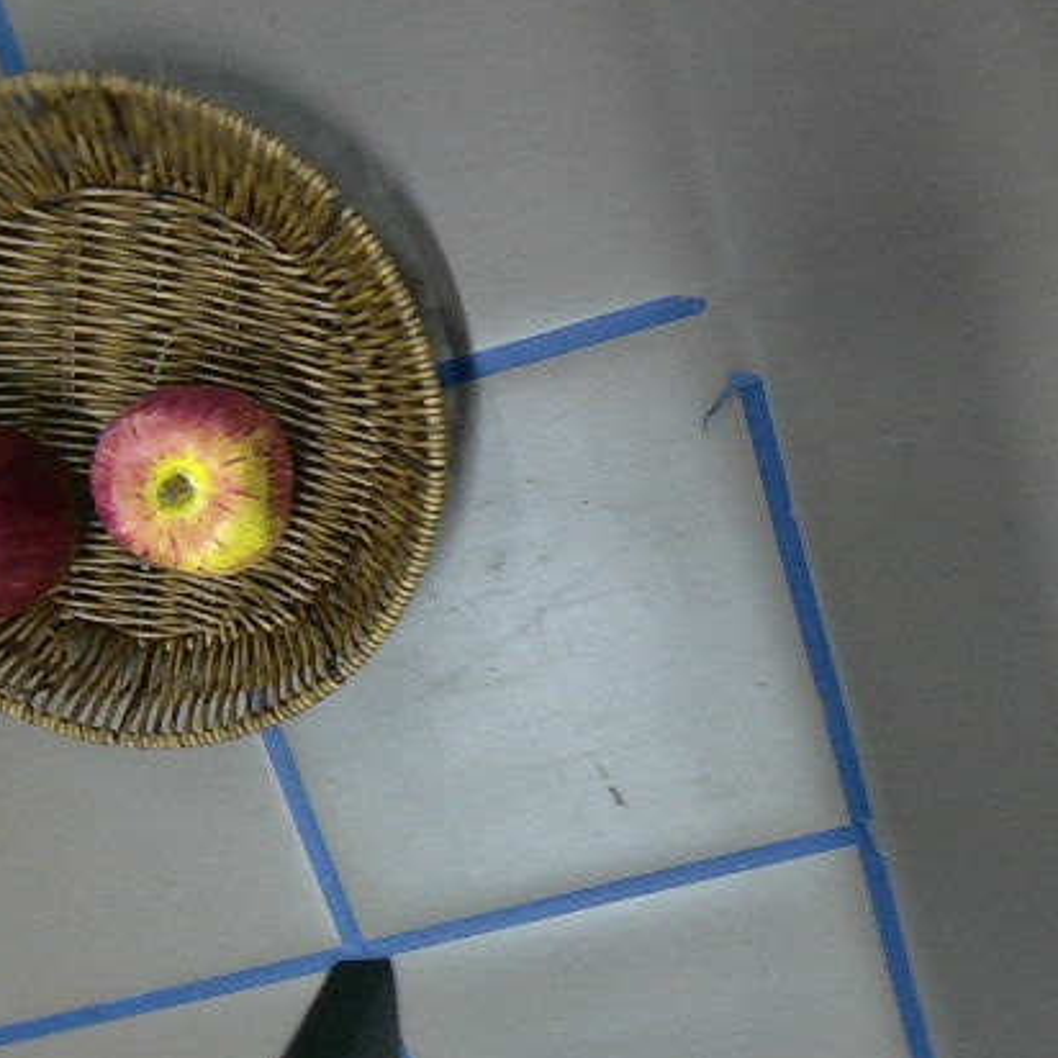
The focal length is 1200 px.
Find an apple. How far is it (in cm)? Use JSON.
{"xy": [193, 463], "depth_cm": 42.5}
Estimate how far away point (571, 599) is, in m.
0.51
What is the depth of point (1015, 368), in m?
0.47
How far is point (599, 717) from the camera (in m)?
0.52
